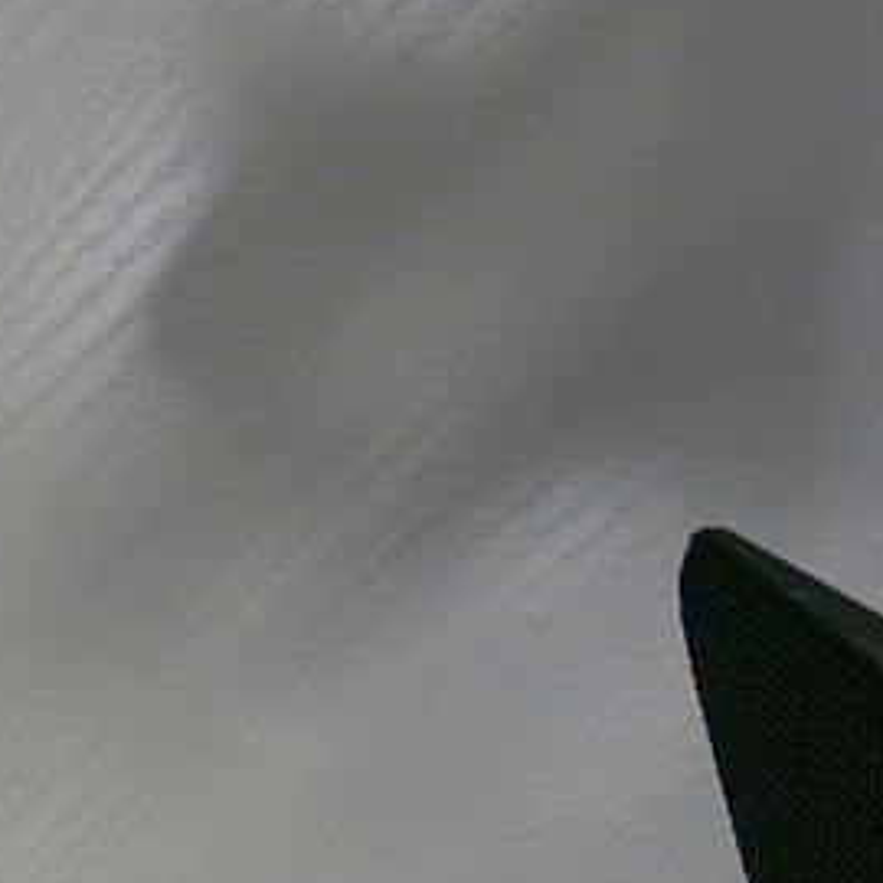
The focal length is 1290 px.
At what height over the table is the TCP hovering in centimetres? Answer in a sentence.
I'd estimate 3.9 cm.
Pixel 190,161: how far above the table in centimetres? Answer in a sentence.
It's 0.0 cm up.
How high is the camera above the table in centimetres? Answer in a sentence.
It's 16.9 cm up.
